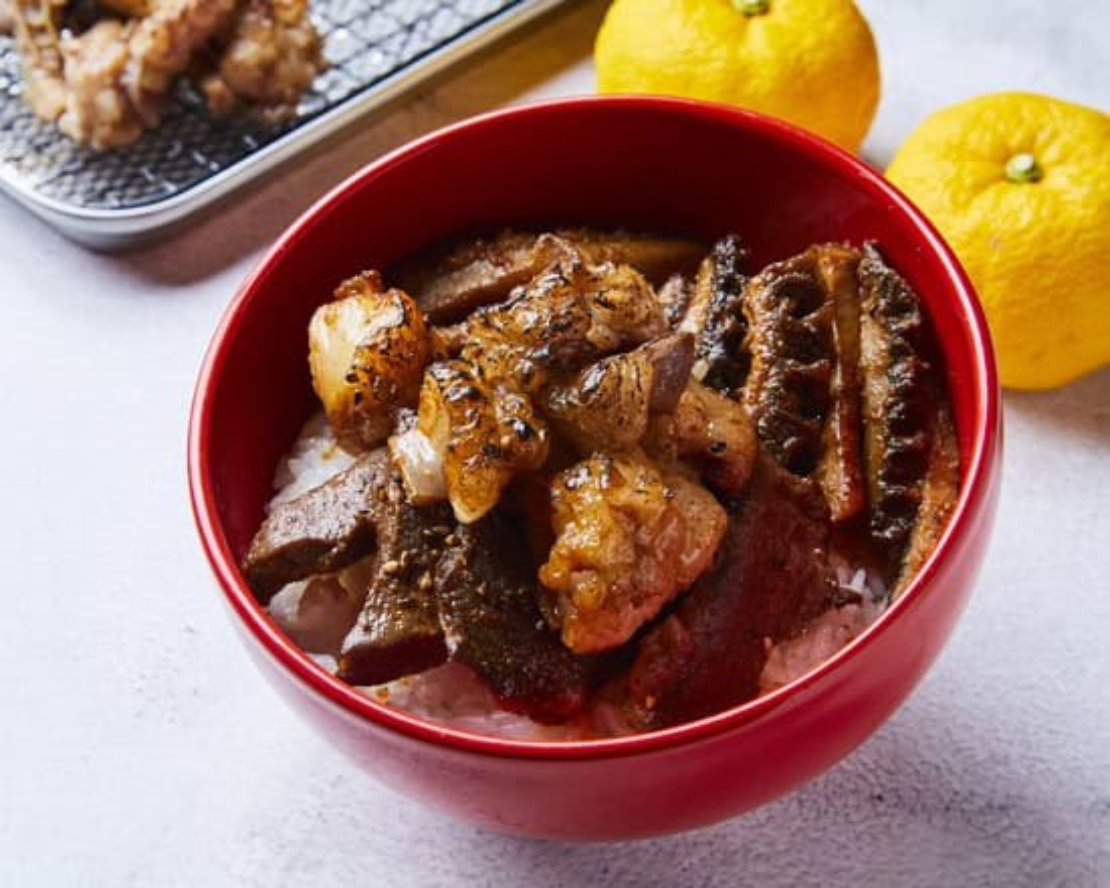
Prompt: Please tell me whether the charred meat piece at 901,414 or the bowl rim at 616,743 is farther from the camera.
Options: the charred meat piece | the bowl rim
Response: the charred meat piece

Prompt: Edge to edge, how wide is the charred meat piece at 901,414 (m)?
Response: 0.015 meters

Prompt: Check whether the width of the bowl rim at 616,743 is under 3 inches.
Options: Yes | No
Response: No

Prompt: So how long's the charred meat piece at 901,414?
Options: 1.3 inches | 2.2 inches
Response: 2.2 inches

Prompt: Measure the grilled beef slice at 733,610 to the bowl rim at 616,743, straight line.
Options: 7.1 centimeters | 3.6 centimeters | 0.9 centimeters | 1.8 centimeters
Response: 3.6 centimeters

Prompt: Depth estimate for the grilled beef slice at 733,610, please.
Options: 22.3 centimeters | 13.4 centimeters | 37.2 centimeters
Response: 37.2 centimeters

